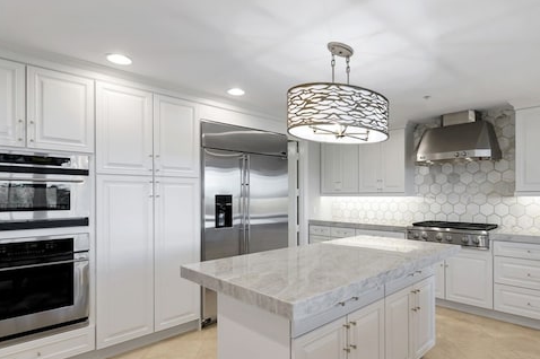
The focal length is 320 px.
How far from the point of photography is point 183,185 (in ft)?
10.5

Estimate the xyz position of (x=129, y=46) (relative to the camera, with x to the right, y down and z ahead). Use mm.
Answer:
(-955, -904, 2391)

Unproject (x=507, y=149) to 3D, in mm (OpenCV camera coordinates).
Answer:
(2781, -348, 3601)

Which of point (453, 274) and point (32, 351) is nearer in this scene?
point (32, 351)

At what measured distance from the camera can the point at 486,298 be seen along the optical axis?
3221 mm

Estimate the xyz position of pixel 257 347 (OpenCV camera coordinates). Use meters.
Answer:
(-0.06, 0.81, 1.52)

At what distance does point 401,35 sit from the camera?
6.72 ft

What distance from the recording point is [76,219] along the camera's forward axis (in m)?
2.59

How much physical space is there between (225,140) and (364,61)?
165 centimetres

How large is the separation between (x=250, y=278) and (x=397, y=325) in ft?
3.61

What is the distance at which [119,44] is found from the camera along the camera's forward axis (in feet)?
7.75

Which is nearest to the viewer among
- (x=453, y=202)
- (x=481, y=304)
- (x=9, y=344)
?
(x=9, y=344)

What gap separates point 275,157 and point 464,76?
2.12 meters

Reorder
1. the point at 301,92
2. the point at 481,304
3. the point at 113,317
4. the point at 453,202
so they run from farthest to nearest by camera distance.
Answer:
the point at 453,202, the point at 481,304, the point at 113,317, the point at 301,92

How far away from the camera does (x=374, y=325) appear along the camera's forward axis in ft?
5.86

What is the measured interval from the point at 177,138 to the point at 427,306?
2602mm

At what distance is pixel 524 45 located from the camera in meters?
2.11

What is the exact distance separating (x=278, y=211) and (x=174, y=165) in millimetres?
1399

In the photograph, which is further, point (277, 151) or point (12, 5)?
point (277, 151)

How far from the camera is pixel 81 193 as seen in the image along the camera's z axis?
2.64 m

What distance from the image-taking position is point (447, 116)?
3.86 m

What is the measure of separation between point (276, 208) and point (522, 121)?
9.37ft

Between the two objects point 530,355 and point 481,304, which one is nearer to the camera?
point 530,355
